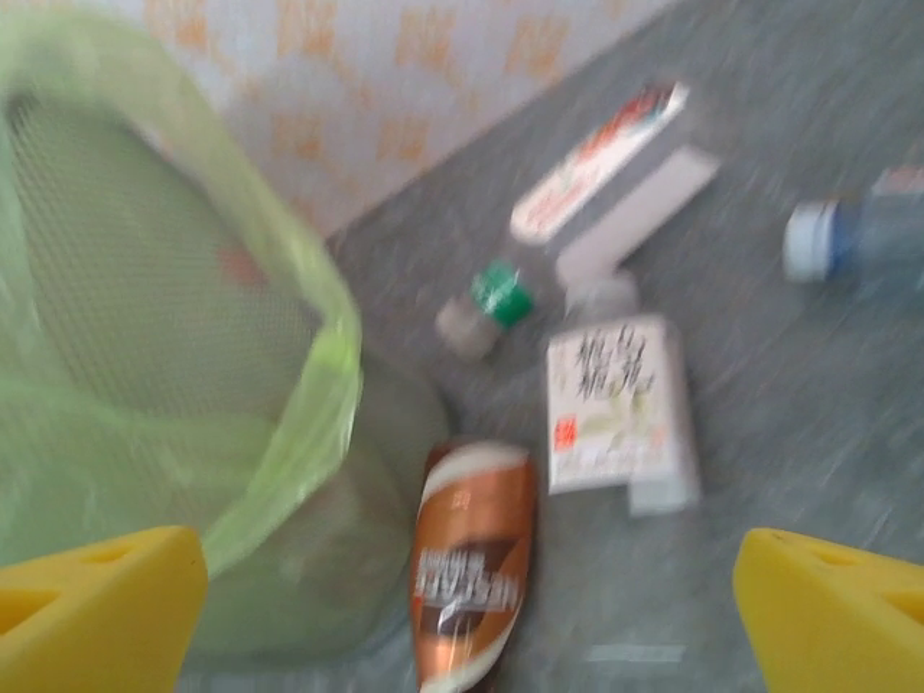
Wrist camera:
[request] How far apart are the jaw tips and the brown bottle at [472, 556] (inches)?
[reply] About 7.2 inches
